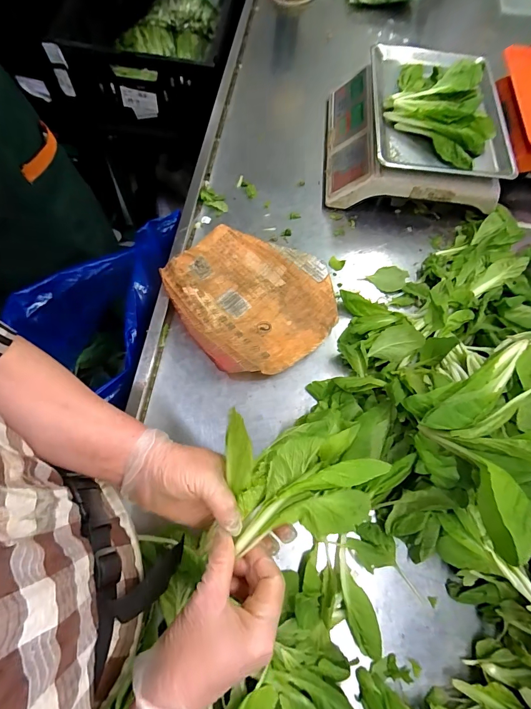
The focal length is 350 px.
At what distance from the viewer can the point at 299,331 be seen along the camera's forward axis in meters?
0.58

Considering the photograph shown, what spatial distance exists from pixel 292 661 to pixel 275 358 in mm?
376

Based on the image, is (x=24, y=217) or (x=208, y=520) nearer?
(x=208, y=520)

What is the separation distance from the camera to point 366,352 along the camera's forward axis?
21.28 inches

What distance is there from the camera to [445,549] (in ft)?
1.44

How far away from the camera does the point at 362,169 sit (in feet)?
2.06

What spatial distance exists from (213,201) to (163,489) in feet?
1.74

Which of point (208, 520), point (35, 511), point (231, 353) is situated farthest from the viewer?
point (231, 353)

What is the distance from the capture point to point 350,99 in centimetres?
71.0

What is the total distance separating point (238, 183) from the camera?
690mm

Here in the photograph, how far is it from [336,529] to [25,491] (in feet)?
0.80

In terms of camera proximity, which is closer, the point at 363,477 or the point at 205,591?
the point at 205,591

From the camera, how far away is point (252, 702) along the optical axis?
0.37 meters

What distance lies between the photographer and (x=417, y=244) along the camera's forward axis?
66.4cm

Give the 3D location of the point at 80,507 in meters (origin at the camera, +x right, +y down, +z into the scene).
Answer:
(-0.166, 0.137, 0.317)

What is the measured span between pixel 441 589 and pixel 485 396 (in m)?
0.26

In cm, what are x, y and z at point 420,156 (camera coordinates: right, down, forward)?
(26.3, -33.5, 59.9)

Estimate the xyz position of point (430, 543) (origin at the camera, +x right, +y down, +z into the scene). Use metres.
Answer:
(0.208, 0.238, 0.445)

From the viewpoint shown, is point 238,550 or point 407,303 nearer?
point 238,550

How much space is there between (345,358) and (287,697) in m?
0.42

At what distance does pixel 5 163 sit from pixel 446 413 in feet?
2.40

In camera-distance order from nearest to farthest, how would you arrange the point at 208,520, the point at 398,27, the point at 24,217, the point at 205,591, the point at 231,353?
the point at 205,591 → the point at 208,520 → the point at 231,353 → the point at 24,217 → the point at 398,27

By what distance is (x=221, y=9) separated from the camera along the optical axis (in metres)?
0.97
